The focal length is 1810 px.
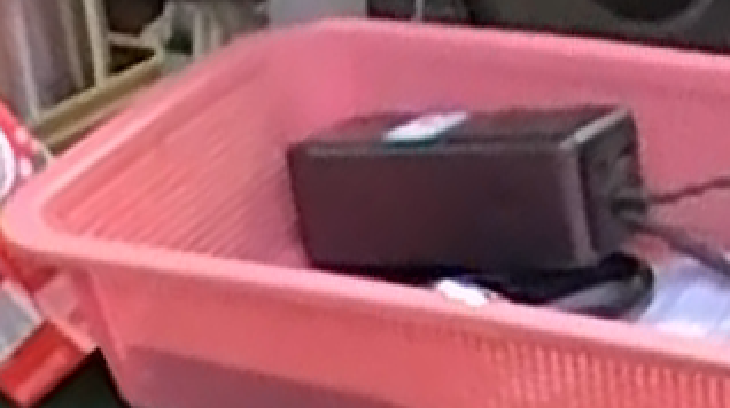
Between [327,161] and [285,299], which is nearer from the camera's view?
[285,299]

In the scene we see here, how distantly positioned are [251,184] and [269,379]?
0.483ft

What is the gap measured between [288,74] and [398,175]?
0.302 feet

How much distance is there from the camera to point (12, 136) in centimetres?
64.7

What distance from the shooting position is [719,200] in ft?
2.23

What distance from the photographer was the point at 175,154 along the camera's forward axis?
2.207 ft

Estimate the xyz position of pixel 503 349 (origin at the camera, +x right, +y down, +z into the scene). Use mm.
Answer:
(40, 42, 522)

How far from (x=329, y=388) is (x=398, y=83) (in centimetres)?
19.0

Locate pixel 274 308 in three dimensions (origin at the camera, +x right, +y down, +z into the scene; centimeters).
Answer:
(-2.7, 3.2, 55.1)

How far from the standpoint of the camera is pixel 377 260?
660 mm

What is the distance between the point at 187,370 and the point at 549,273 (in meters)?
0.13

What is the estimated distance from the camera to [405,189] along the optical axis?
637mm

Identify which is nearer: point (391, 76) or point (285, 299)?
point (285, 299)

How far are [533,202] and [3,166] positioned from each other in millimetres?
182

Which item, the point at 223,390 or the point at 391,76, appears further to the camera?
the point at 391,76

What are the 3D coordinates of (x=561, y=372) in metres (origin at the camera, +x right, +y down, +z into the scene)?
(0.056, 0.049, 0.517)

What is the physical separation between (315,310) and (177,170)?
0.476 ft

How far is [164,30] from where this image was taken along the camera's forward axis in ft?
7.29

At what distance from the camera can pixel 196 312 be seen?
0.56 m

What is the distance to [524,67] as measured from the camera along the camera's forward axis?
70.8 cm

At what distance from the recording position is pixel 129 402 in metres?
0.61
